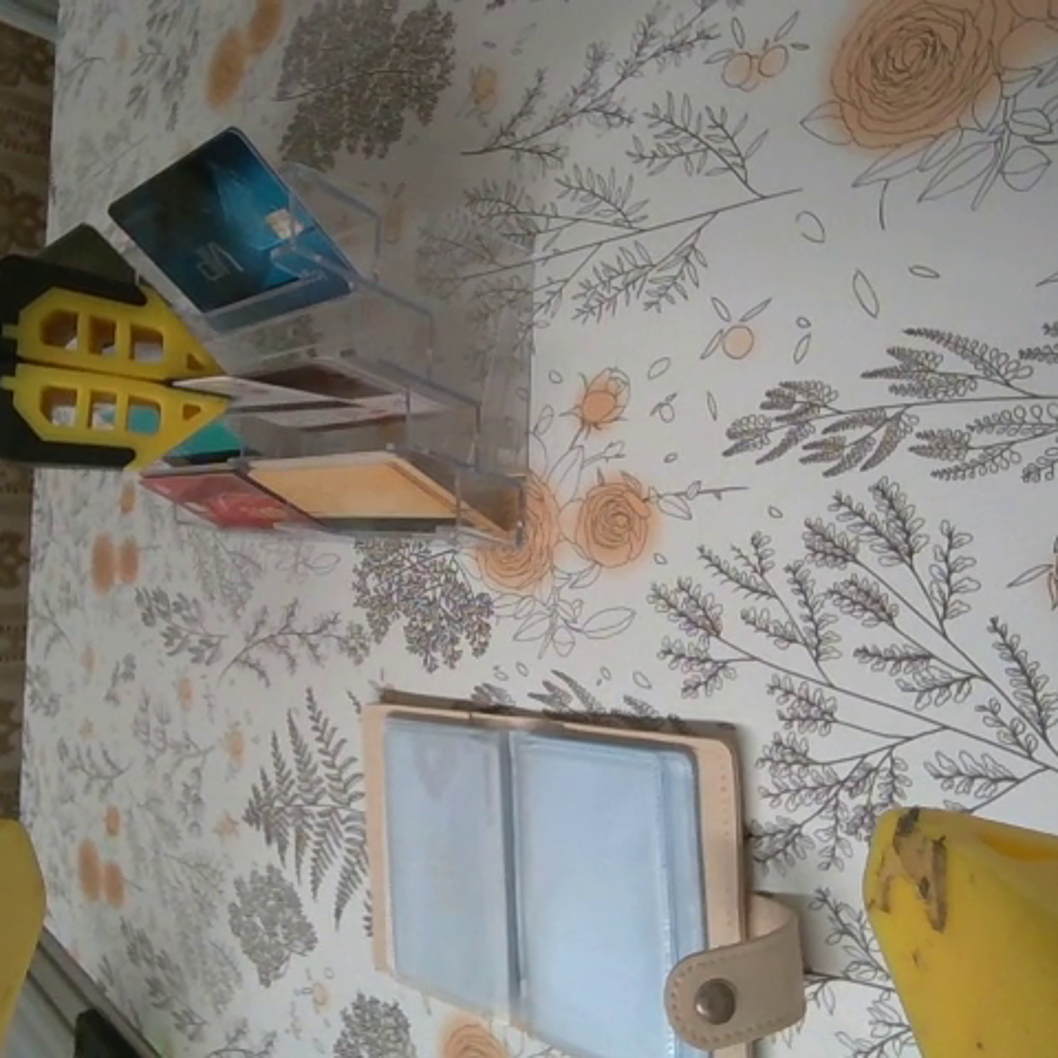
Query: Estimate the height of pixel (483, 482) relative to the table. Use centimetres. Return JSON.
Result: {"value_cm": 1.9}
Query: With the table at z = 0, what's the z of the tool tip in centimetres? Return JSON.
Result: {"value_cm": 15.5}
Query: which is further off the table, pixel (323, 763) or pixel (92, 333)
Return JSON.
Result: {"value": "pixel (92, 333)"}
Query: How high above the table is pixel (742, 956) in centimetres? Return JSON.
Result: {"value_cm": 2.8}
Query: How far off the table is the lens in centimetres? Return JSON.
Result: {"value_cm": 22.1}
